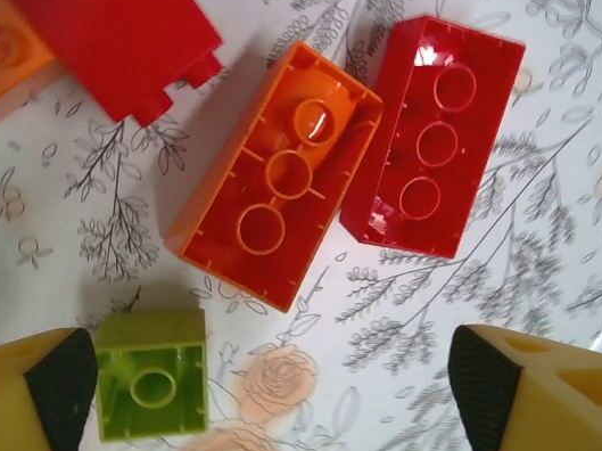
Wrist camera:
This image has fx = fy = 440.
Suppose the lime green brick at pixel x=151, y=391 stays put and the upturned red brick at pixel x=433, y=134 is blown away from it. Would the upturned red brick at pixel x=433, y=134 drift to the right in the photo? Return JSON. -> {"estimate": "yes"}
Suppose I mirror this picture across its horizontal axis. Would the red block at pixel x=113, y=7 then appear on the right or left? Return JSON. -> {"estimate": "left"}
Does nudging the upturned orange brick at pixel x=277, y=177 toward the right edge of the picture mean closing in on the red block at pixel x=113, y=7 sideways? Return JSON. -> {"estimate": "no"}
Were the upturned orange brick at pixel x=277, y=177 and the lime green brick at pixel x=151, y=391 swapped, would the camera then see the upturned orange brick at pixel x=277, y=177 to the left or right of the lime green brick at pixel x=151, y=391? Return JSON. -> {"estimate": "left"}
If you pan a magnifier upward starting at the photo's bottom edge, which of the red block at pixel x=113, y=7 or the upturned red brick at pixel x=433, y=134 does it pass over first? Return JSON. -> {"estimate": "the upturned red brick"}
If you read the photo like a line of Hebrew text, does the upturned red brick at pixel x=433, y=134 come before or after the middle? Return JSON. -> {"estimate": "before"}
